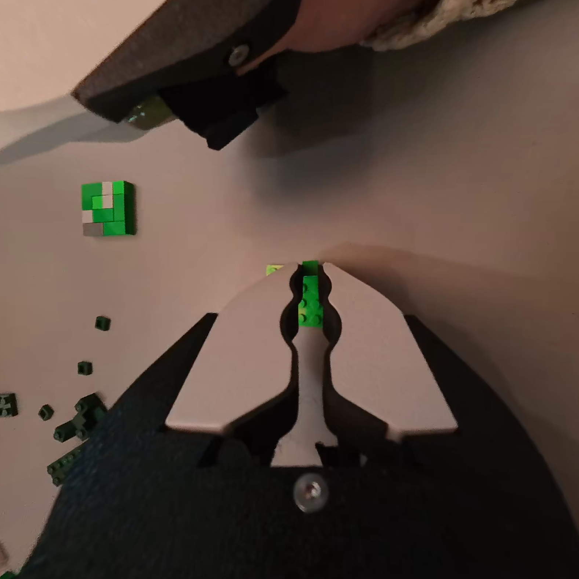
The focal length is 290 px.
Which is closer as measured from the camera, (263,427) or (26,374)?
(263,427)

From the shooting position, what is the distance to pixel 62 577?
4.4 centimetres

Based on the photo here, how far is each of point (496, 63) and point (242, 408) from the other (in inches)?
6.95

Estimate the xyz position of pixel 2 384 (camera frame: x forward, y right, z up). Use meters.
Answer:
(0.232, -0.209, -0.070)

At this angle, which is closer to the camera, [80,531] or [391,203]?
[80,531]

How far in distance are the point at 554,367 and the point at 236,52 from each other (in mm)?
171

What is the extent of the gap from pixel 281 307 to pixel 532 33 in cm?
16.3

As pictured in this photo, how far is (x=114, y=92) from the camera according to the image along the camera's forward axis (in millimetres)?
68

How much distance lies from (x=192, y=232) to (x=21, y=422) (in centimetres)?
19.4

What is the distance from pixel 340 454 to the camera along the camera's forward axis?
158 millimetres

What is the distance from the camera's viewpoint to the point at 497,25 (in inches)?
4.94

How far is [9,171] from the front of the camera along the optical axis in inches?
8.59

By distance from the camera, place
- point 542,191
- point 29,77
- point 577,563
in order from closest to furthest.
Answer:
point 577,563, point 29,77, point 542,191

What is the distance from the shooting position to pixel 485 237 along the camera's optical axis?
13.2cm

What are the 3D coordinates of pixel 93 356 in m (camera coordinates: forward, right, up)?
(0.206, -0.129, -0.045)

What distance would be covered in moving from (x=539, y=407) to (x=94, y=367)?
0.840 ft

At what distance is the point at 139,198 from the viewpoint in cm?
18.8

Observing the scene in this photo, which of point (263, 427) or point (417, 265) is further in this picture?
point (417, 265)

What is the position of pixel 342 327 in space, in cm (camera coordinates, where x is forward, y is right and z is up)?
(9.0, 1.7, -1.1)

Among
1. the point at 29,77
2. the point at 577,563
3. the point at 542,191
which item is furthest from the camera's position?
the point at 542,191

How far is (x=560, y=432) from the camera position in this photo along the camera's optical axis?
12.7 cm

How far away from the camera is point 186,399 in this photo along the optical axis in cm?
7.1

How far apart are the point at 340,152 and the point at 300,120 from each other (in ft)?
0.094
